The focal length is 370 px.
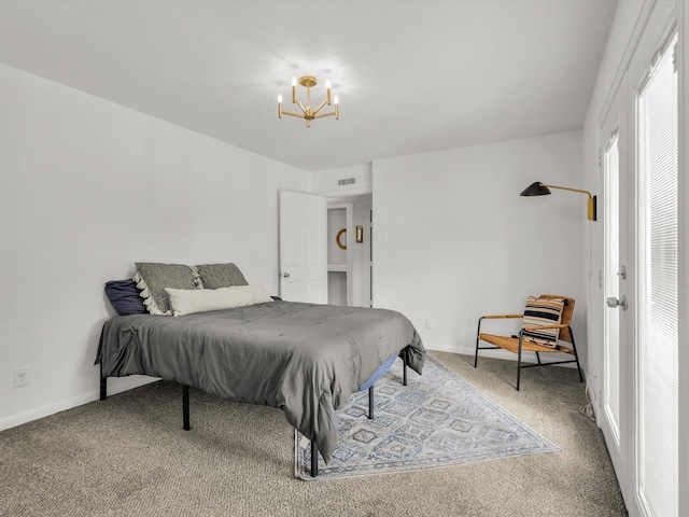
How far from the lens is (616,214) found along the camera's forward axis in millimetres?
2217

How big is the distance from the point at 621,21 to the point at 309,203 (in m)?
3.90

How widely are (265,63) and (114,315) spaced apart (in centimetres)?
234

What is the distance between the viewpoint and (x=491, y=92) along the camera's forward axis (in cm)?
290

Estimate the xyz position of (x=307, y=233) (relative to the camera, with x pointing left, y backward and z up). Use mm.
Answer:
(520, -5191, 354)

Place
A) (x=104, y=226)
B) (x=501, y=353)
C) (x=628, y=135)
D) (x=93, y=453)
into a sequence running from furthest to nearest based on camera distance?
(x=501, y=353)
(x=104, y=226)
(x=93, y=453)
(x=628, y=135)

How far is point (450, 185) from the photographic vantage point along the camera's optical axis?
4395 mm

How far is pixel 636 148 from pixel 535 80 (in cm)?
147

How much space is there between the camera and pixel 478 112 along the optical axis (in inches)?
130

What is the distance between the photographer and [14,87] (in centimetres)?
253

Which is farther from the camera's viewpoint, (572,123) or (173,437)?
(572,123)

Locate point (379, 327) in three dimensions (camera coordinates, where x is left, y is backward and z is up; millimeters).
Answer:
(-246, -2607, -488)

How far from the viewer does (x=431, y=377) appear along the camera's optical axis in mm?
3418

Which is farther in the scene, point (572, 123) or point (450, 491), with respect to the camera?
point (572, 123)

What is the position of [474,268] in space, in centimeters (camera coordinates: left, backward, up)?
(-149, -427, -12)

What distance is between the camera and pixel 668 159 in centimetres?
120

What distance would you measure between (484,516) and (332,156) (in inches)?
159

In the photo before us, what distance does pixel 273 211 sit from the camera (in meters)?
4.84

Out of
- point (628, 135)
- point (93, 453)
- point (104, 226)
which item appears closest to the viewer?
point (628, 135)

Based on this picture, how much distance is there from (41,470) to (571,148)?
16.0 feet

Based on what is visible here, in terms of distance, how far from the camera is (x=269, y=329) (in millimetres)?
2404

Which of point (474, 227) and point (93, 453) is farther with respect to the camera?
point (474, 227)

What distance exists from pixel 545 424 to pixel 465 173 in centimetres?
279
